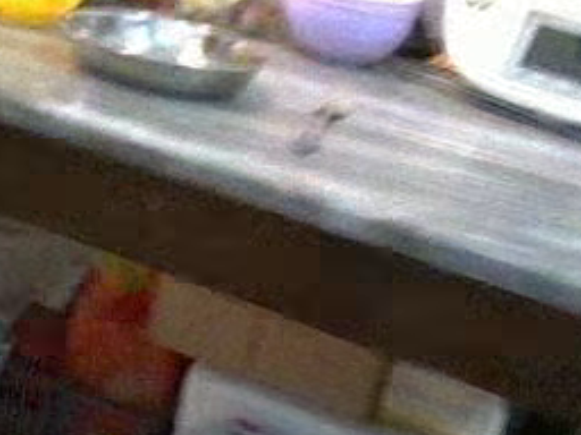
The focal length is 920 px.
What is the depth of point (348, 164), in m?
0.592
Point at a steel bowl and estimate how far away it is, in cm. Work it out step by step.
Position in the image: (164, 64)
Edges: (65, 31), (253, 74)
Apparent span = √((253 - 65)² + (74 - 31)²) = 193 px
Physical span ≈ 13.7 cm
Distance from the camera = focal length · physical span / apparent span = 920 · 13.7 / 193 = 65.3 cm
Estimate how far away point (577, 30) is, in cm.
83.3
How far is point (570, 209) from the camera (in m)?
0.606
